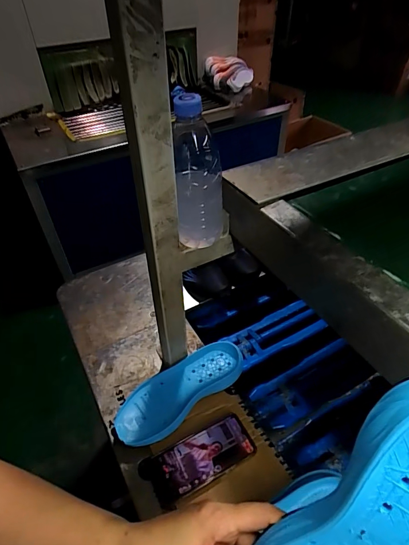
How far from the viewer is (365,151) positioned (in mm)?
526

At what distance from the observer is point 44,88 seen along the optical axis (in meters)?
2.084

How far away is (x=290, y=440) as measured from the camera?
0.823m

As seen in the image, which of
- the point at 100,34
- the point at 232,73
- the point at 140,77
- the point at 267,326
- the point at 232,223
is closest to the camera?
the point at 140,77

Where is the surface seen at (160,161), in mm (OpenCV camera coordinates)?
(-50, -125, 398)

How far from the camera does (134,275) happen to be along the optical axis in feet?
2.960

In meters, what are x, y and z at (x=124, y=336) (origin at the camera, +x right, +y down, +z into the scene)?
(-0.173, 0.139, 0.764)

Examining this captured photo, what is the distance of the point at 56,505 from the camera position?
287 mm

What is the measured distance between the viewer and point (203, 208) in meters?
0.459

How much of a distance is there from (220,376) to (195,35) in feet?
5.893

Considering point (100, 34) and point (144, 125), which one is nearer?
point (144, 125)

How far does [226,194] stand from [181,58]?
1.644 m

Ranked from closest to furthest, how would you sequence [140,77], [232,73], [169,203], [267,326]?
[140,77]
[169,203]
[267,326]
[232,73]

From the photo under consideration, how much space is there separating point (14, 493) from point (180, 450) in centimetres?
32.9

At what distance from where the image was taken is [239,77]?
5.734 ft

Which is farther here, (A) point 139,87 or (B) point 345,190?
(B) point 345,190

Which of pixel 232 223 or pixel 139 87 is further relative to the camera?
pixel 232 223

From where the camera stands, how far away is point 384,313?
1.050 ft

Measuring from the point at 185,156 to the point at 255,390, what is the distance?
0.479 metres

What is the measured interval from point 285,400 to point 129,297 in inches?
16.17

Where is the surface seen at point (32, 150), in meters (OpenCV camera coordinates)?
(-0.742, -0.526, 1.538)

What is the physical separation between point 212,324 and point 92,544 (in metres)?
0.608

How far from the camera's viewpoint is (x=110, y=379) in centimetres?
69.2
